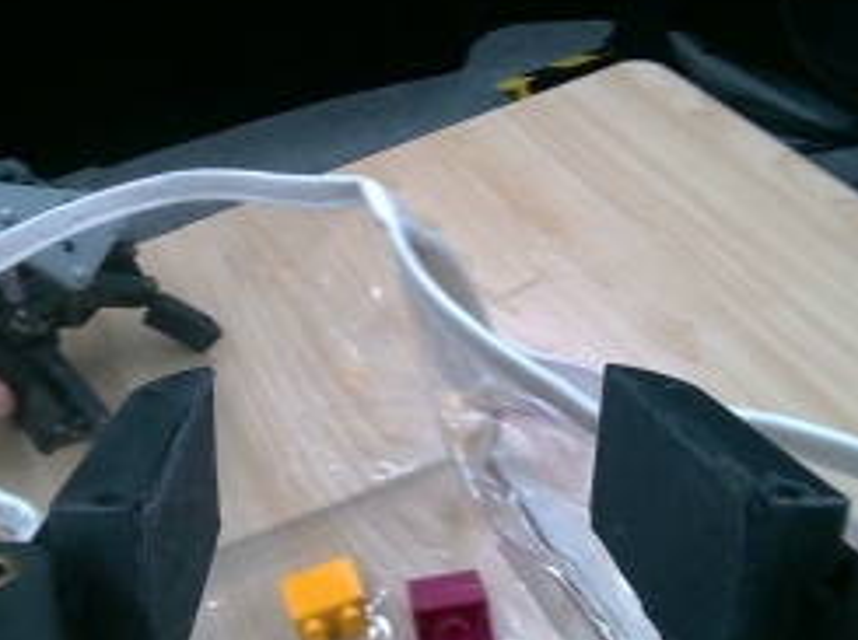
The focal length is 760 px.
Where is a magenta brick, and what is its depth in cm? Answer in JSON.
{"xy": [450, 596], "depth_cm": 30.8}
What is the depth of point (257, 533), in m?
0.363
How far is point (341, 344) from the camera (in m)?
0.434
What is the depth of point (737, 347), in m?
0.413
